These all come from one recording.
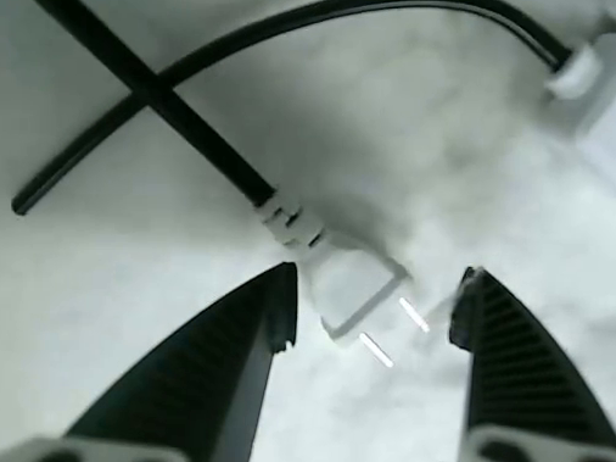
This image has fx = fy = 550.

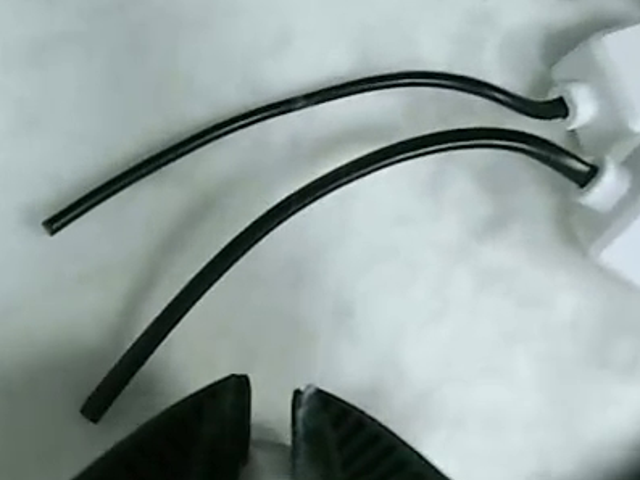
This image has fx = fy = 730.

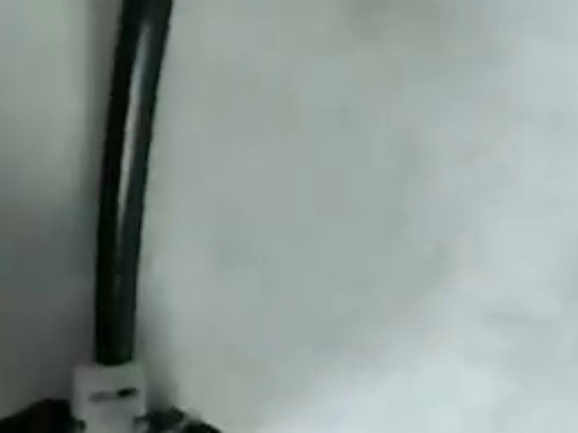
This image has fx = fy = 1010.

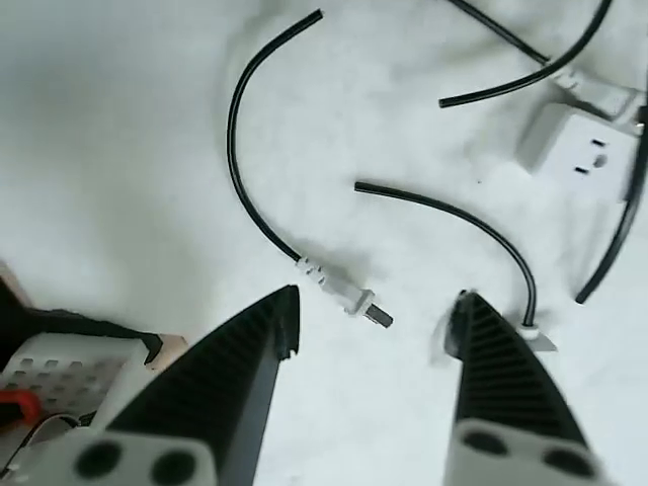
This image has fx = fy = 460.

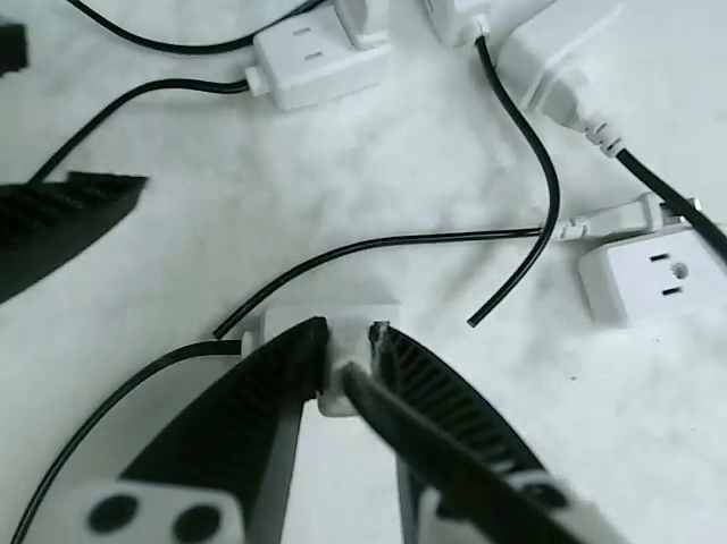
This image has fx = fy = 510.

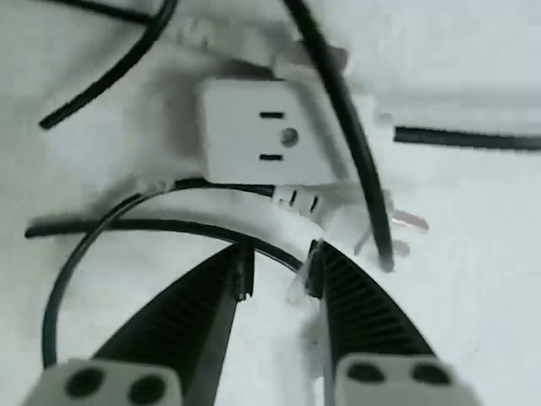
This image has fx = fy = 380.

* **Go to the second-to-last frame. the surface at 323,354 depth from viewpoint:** 12.7 centimetres.
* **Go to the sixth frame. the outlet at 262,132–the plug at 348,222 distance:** 4.7 centimetres.
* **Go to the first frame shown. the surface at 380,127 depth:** 13.3 centimetres.
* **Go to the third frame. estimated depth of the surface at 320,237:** 12.6 centimetres.
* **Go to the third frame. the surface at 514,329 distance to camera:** 13.8 centimetres.
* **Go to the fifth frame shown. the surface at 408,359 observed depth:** 11.7 centimetres.
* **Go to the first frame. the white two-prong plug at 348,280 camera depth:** 14.2 centimetres.
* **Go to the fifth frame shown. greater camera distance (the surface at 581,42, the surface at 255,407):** The surface at 581,42.
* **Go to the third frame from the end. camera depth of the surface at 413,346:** 24.0 centimetres.
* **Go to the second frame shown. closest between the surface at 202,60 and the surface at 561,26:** The surface at 202,60.
